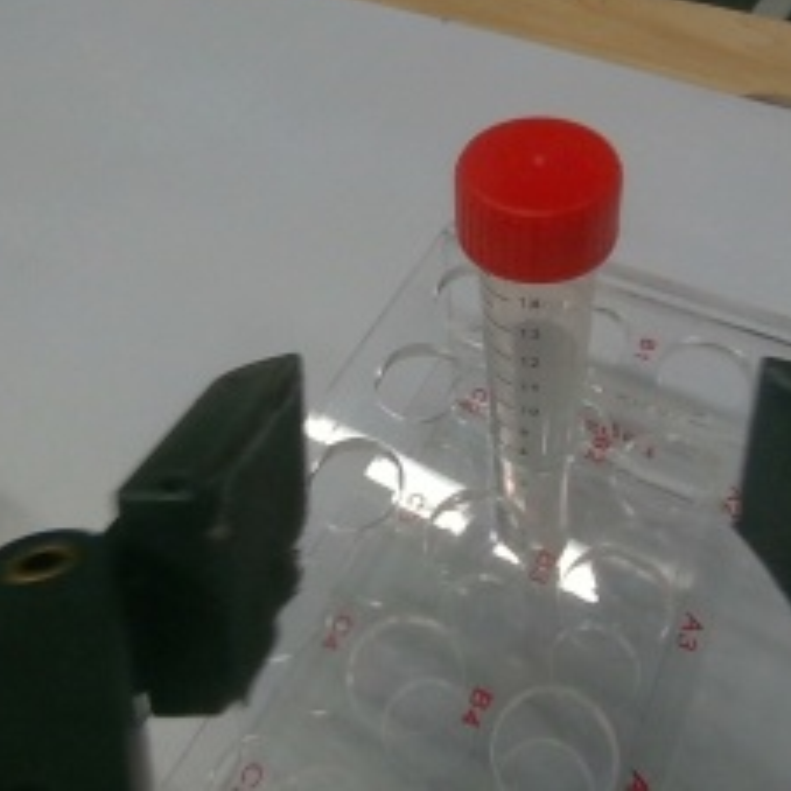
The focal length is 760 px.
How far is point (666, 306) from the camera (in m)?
0.150
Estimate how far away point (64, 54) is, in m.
0.359
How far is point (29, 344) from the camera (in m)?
0.251
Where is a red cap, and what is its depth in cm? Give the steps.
Location: (537, 169)
Edges: (456, 201), (617, 201)
Apparent size = 617 - 456 = 161 px
Real size: about 1.9 cm
Distance from the camera = focal length * real size / apparent size = 760 * 1.9 / 161 = 9.0 cm
